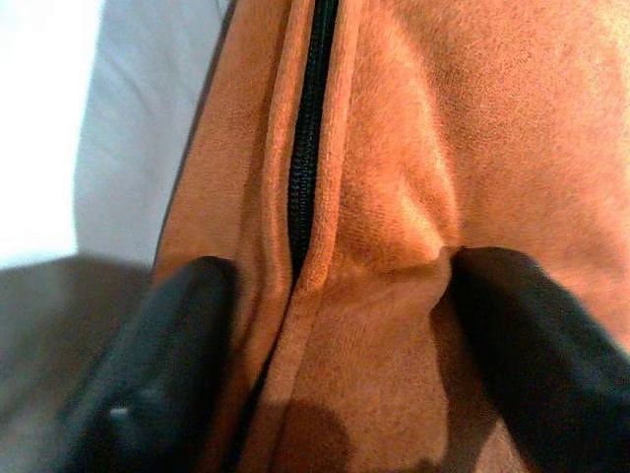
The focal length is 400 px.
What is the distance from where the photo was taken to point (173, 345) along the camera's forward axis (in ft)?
0.208

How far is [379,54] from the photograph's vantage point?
0.085 metres

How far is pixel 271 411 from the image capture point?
0.077 m

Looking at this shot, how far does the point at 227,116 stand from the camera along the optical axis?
0.320 ft

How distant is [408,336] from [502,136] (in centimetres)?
5.2

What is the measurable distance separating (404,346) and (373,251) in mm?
21

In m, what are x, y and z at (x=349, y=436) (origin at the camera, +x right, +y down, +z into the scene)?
(0.006, 0.039, 0.077)

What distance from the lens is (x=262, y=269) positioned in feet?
0.278

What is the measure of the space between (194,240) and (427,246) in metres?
0.057

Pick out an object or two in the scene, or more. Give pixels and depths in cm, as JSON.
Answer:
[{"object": "black zipper", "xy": [306, 127], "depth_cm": 8.2}]

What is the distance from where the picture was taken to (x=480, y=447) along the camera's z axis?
0.082m

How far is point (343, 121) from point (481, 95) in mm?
37

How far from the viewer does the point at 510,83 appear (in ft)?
0.306

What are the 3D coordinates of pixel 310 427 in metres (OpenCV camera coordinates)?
(-0.002, 0.037, 0.077)

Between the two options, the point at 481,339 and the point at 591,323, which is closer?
the point at 591,323

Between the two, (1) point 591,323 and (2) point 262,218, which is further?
(2) point 262,218

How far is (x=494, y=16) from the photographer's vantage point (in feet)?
0.294
